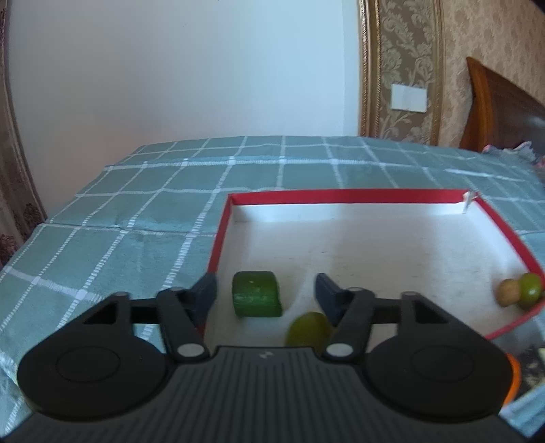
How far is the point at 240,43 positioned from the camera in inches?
24.91

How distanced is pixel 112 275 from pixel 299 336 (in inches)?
7.49

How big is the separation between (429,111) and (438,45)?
0.281 metres

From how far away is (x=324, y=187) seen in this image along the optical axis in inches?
13.88

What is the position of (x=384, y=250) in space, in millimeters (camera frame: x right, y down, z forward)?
(115, 34, 226)

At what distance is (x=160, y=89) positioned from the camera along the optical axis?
65.7cm

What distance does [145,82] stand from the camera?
0.633m

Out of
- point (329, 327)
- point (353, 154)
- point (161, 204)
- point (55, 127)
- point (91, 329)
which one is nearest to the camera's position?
point (91, 329)

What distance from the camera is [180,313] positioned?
0.262 ft

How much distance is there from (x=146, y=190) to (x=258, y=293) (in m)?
0.289

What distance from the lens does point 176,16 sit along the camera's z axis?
0.548 meters

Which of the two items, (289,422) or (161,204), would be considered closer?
(289,422)

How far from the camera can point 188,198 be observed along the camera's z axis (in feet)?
1.106

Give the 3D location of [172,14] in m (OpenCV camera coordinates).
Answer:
(-0.279, -0.599, 0.541)

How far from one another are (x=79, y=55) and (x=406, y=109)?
1.122 meters

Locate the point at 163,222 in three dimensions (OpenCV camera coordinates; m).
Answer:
(-0.123, 0.008, 0.288)

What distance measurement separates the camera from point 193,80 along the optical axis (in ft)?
2.180

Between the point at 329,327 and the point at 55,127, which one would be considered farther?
the point at 55,127

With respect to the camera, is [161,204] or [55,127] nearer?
[161,204]

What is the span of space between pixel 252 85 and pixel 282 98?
0.344ft

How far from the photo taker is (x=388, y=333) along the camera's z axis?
0.149 meters

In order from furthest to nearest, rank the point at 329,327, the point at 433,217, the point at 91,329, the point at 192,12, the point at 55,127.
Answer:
the point at 55,127, the point at 192,12, the point at 433,217, the point at 329,327, the point at 91,329

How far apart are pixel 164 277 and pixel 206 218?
0.097 meters
